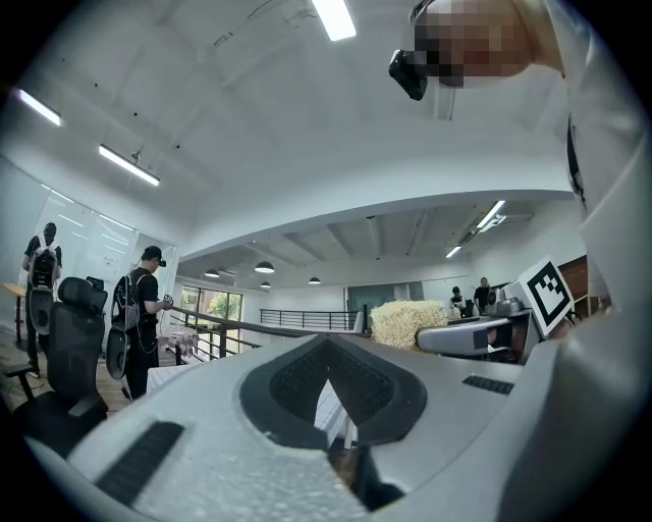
estimated depth of the scrubber at (410, 324) (m) ... 0.16
farther from lens, the point at (413, 228) or the point at (335, 255) ... point at (335, 255)
distance camera to the point at (378, 202) (m) ... 1.38
shallower of the point at (196, 184) and the point at (406, 343) ... point at (406, 343)
viewer distance to the point at (359, 283) (m) ... 6.97
